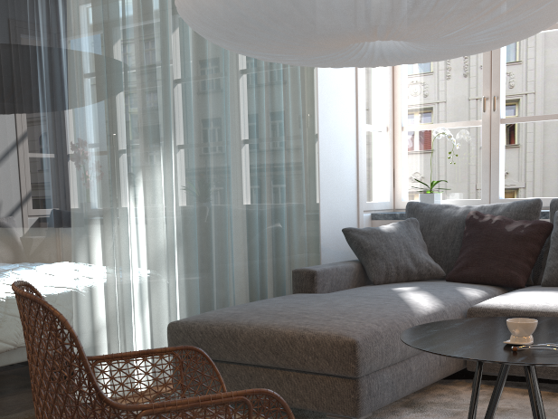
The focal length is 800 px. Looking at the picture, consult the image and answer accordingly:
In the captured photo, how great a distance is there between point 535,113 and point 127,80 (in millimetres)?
61136

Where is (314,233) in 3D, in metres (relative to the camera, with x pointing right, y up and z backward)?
(0.21, -0.14, -4.79)

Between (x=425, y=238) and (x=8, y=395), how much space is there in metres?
2.59

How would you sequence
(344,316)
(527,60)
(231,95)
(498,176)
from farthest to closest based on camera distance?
(527,60) → (498,176) → (231,95) → (344,316)

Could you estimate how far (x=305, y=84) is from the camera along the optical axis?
4.73 m

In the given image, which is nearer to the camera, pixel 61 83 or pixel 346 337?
pixel 346 337

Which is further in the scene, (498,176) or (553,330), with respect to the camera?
(498,176)

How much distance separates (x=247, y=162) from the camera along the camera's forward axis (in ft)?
14.0

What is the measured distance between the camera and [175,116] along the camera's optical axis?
383cm

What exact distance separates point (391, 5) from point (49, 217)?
1.58 m

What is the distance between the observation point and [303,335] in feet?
10.1

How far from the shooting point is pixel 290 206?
4593 mm

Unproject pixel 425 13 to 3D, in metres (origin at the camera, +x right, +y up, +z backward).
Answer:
(0.45, 0.59, -2.54)

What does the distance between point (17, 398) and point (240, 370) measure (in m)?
0.89

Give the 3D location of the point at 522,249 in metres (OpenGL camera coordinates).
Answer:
(1.29, -0.21, -4.24)

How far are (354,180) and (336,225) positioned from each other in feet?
1.16

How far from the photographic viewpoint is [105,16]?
11.5 feet

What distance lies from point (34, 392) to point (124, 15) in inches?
78.4

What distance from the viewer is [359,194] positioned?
520cm

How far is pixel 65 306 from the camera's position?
3263 millimetres

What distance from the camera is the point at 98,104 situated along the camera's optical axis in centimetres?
344

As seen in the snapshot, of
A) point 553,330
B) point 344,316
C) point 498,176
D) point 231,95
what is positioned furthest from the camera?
point 498,176

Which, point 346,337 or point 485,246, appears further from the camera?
point 485,246
